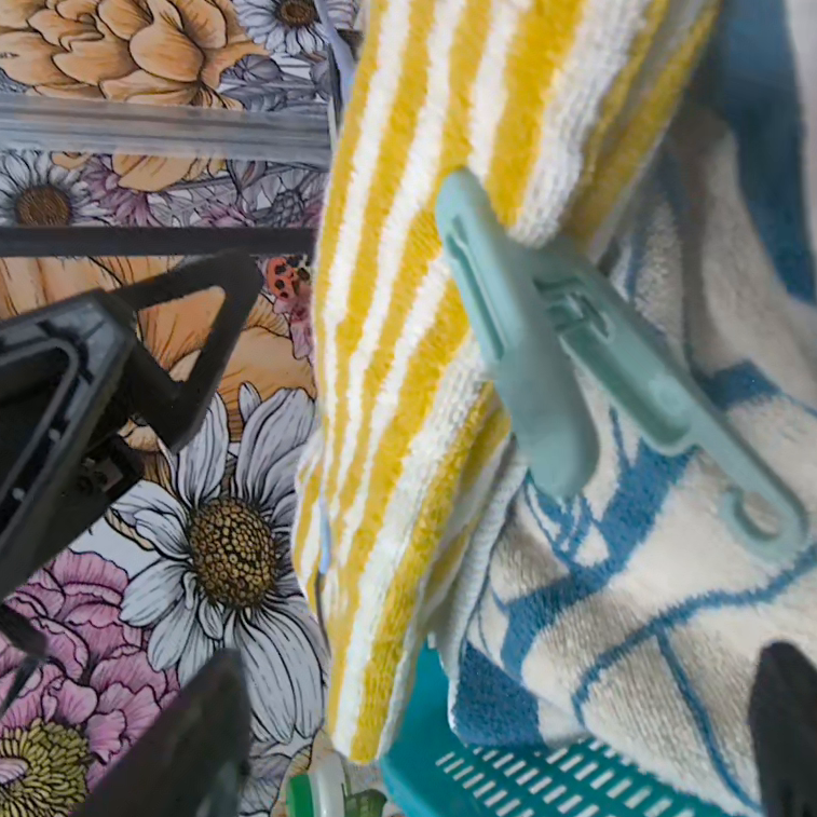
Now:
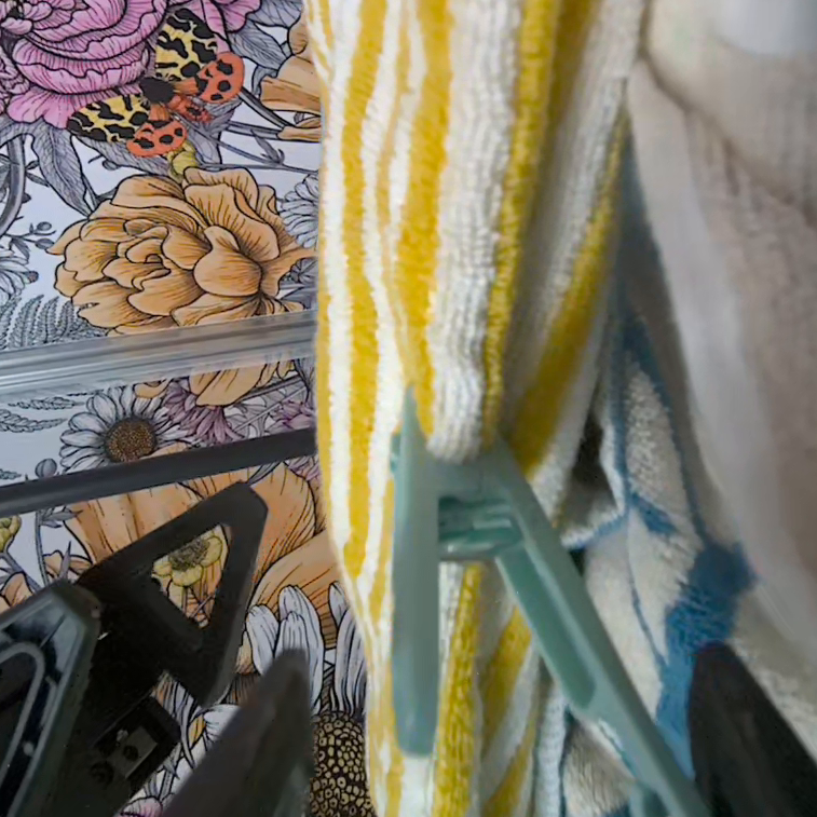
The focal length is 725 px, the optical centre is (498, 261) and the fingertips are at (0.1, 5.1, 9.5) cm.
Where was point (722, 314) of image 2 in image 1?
out of view
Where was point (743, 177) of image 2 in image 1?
out of view
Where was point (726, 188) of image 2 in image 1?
out of view
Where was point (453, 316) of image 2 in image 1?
[575, 99]
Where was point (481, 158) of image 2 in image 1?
out of view
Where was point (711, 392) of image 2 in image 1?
out of view
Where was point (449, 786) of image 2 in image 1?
[422, 543]
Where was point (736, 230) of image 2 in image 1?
out of view
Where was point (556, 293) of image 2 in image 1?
[642, 99]
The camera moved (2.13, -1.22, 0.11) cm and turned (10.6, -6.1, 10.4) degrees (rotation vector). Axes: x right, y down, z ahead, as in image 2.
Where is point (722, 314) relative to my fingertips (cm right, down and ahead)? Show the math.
Match in image 1: out of view, so can't triangulate
Depth ≈ 7.5 cm
Right of the camera = (x − centre x) × depth ÷ focal length = (722 − 498) × 7.5 ÷ 725 = 2.3 cm
Down from the camera = (y − centre y) × depth ÷ focal length = (314 − 261) × 7.5 ÷ 725 = 0.5 cm
From the fingertips = (right, down, depth) − fingertips = (2.3, 0.5, 7.5) − (0.1, 5.1, 9.5) = (2.2, -4.6, -2.0) cm
If I closed now, would that point be between the fingertips? no
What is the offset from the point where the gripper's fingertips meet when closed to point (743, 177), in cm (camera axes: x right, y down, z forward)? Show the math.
Match in image 1: out of view, so can't triangulate
Depth ≈ 7.8 cm
Right of the camera = (x − centre x) × depth ÷ focal length = (743 − 498) × 7.8 ÷ 725 = 2.6 cm
Down from the camera = (y − centre y) × depth ÷ focal length = (177 − 261) × 7.8 ÷ 725 = -0.9 cm
From the fingertips = (right, down, depth) − fingertips = (2.6, -0.9, 7.8) − (0.1, 5.1, 9.5) = (2.5, -6.0, -1.7) cm
If I closed now, would that point be between the fingertips? no
